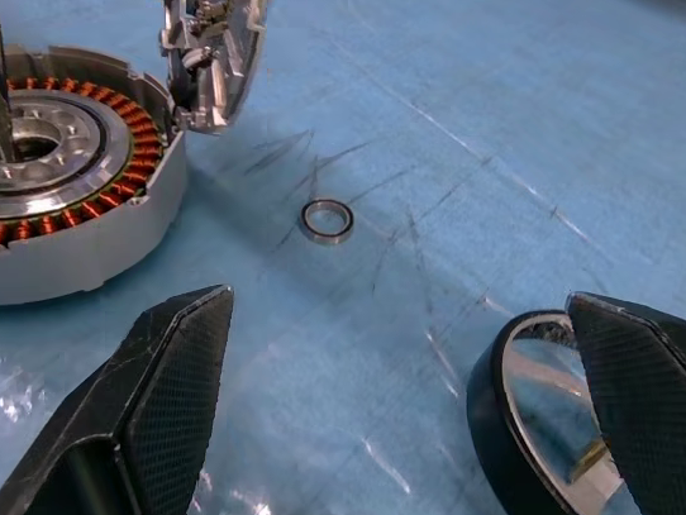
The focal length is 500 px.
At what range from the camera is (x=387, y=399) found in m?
0.146

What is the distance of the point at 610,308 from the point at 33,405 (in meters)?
0.138

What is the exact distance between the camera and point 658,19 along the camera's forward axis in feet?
1.168

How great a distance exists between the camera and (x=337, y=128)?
0.715 ft

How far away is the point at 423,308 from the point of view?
16.8 centimetres

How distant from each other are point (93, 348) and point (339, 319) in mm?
73

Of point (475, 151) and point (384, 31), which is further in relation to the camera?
point (384, 31)

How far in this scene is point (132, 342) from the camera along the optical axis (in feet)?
0.235

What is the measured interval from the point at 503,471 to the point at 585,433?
4.8 centimetres

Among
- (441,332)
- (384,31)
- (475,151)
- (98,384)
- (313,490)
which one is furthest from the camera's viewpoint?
(384,31)

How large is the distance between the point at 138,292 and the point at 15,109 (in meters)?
0.068

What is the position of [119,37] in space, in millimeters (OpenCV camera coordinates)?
(-106, -104, 232)

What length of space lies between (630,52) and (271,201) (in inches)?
10.58

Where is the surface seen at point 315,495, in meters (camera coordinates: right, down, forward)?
(-0.007, 0.061, 0.128)

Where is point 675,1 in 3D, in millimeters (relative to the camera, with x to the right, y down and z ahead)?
(260, -200, 383)

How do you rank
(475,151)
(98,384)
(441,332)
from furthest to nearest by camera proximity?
(475,151), (441,332), (98,384)

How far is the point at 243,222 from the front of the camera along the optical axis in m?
0.178

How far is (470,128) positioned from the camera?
23.4 centimetres

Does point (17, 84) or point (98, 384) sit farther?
point (17, 84)

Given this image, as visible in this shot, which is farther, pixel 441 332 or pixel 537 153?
pixel 537 153

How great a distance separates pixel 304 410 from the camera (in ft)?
0.460

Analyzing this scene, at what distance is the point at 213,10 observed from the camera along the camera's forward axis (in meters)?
0.131

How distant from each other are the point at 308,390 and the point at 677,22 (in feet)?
1.295
